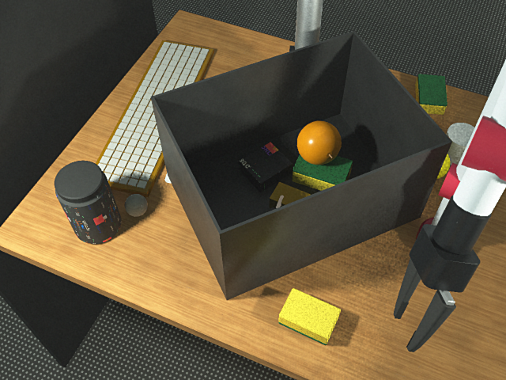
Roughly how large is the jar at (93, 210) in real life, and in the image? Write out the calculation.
True size ≈ 16.0 cm
Edge pixels: (69, 163), (108, 239)
Size in pixels = √((108 − 69)² + (239 − 163)²) = 85 px
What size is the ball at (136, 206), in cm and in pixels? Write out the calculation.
True size ≈ 4.1 cm
Edge pixels: (136, 194), (136, 216)
Size in pixels = 216 − 194 = 22 px
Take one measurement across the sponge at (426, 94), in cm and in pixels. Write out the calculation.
True size ≈ 6.4 cm
Edge pixels: (416, 94), (446, 94)
Size in pixels = 446 − 416 = 30 px
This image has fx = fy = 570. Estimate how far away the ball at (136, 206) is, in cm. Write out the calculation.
Depth = focal length × true size / size in pixels = 570 × 4.1 / 22 = 106.2 cm
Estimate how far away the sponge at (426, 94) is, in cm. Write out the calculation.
Depth = focal length × true size / size in pixels = 570 × 6.4 / 30 = 121.6 cm
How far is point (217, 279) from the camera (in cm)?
99.1
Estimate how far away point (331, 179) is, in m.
1.08
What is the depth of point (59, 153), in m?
1.33
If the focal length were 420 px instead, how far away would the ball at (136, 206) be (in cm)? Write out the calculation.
Depth = focal length × true size / size in pixels = 420 × 4.1 / 22 = 78.3 cm
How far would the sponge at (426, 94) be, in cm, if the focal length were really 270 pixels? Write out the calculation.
Depth = focal length × true size / size in pixels = 270 × 6.4 / 30 = 57.6 cm
